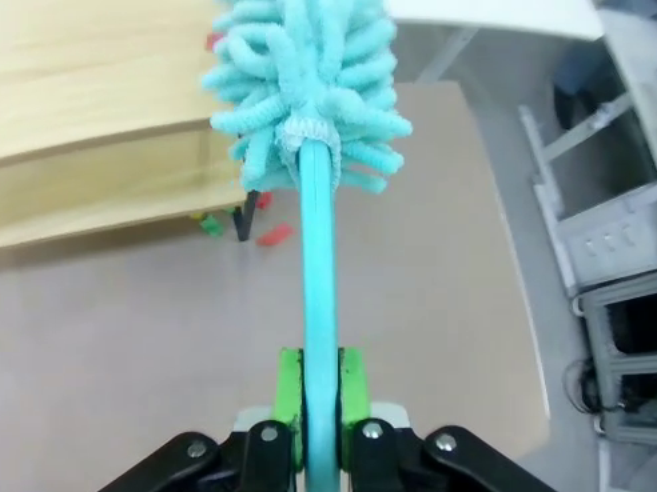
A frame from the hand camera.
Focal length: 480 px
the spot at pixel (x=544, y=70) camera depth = 1921mm
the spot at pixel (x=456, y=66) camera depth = 1791mm
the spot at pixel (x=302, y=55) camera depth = 145mm
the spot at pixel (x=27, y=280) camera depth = 534mm
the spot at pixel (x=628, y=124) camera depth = 1909mm
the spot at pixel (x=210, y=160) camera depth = 459mm
